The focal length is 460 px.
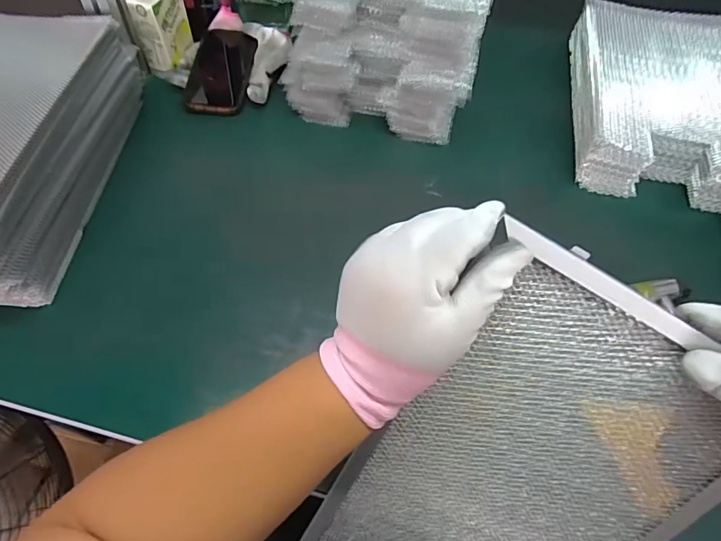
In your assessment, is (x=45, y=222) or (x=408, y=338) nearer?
(x=408, y=338)

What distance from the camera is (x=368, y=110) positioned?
2.102 feet

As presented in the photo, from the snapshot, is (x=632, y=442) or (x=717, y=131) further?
(x=717, y=131)

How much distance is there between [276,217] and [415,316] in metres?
0.371

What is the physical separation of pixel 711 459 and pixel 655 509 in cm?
5.1

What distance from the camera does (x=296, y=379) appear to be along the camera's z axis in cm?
29.7

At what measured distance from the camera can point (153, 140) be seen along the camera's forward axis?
23.03 inches

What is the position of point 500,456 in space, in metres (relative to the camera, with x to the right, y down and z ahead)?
(0.098, 0.132, 0.322)

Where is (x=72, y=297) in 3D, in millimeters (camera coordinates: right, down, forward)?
(-306, 29, 468)

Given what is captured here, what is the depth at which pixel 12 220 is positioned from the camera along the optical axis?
0.412 metres

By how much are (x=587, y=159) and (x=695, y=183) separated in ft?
0.438

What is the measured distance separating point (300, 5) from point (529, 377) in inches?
18.08

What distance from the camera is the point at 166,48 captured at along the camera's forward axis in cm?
62.8

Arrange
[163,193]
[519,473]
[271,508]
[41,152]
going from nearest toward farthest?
[271,508], [519,473], [41,152], [163,193]

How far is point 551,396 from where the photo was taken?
29.4cm

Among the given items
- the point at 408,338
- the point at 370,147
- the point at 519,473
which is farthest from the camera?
the point at 370,147

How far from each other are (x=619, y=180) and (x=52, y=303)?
66.2 cm

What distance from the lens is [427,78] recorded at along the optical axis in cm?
53.7

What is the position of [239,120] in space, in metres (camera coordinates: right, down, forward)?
(-0.168, -0.206, 0.629)

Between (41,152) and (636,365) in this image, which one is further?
(41,152)

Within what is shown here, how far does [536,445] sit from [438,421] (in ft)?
0.219

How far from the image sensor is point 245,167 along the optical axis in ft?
1.930

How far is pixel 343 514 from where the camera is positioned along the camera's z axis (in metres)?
0.373
